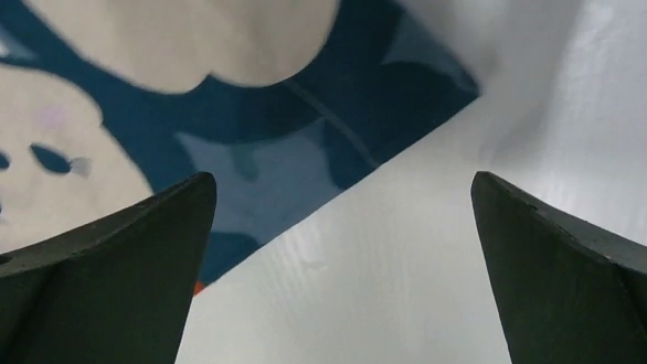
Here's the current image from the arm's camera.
the cloth seen at (331,107) depth value (cm) = 15.1
gripper lateral delta to the cloth seen at (331,107) (cm; positive means left) = 0.4
